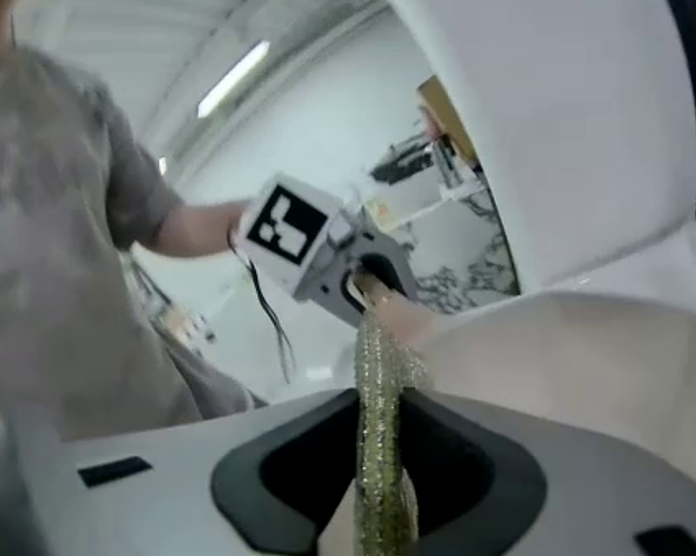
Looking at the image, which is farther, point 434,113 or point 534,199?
point 434,113

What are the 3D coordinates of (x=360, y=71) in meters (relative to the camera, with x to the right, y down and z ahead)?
(0.081, -2.527, 2.502)

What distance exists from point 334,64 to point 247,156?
163.4 cm

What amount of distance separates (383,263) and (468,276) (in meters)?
0.432

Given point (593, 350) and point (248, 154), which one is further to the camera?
point (248, 154)

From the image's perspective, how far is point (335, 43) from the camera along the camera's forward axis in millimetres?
2392

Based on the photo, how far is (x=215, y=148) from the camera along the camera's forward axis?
3.059 m

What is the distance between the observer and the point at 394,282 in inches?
10.51

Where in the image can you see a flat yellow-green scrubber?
(380, 492)

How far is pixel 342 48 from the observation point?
2407 mm

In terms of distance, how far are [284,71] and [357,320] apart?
366.7cm

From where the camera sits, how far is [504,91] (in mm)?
161

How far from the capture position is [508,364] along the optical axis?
0.194 metres

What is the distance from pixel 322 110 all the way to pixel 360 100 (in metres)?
0.489

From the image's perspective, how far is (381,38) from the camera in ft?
7.475

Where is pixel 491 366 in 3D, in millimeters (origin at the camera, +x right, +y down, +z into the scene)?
(131, 84, 200)

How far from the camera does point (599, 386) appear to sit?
0.439 ft

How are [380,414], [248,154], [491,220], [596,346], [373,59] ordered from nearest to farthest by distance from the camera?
[380,414] < [596,346] < [491,220] < [373,59] < [248,154]
